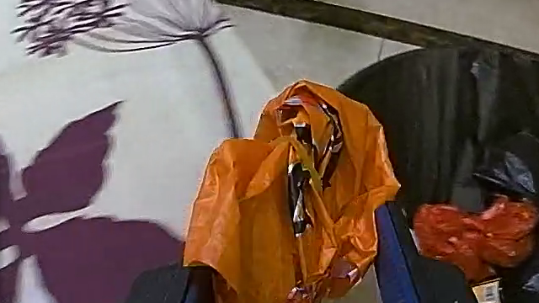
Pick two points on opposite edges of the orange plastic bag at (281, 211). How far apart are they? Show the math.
Actual size ≈ 4.1 cm
Endpoints: (216, 150), (357, 282)
Apparent size = √((357 − 216)² + (282 − 150)²) = 193 px
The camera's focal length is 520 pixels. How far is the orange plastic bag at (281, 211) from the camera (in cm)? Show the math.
Depth = focal length × actual size / apparent size = 520 × 4.1 / 193 = 11.0 cm
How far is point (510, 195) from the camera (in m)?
0.35
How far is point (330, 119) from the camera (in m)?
0.13
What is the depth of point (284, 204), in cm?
10.6
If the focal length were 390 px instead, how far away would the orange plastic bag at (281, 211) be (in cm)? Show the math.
Depth = focal length × actual size / apparent size = 390 × 4.1 / 193 = 8.3 cm
